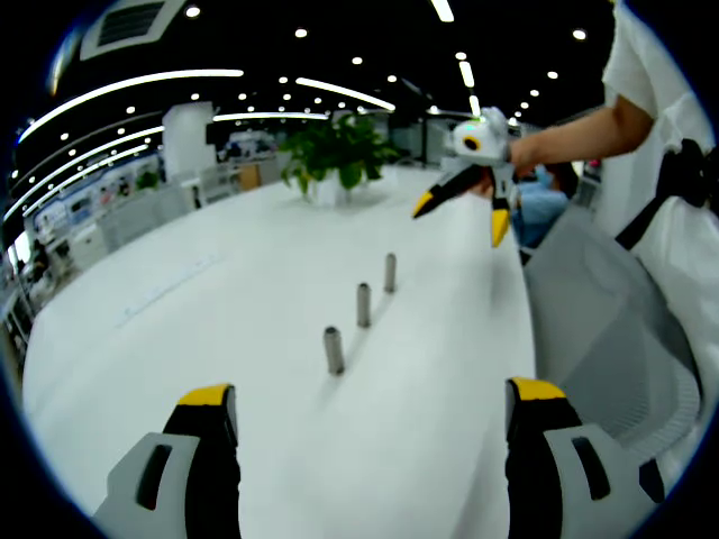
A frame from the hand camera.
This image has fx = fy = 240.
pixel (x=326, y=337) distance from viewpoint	7.7 inches.
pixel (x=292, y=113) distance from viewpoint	195.9 inches.
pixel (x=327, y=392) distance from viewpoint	8.0 inches.
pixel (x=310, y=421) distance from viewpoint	6.9 inches.
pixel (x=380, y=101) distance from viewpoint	193.2 inches.
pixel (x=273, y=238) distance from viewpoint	20.4 inches.
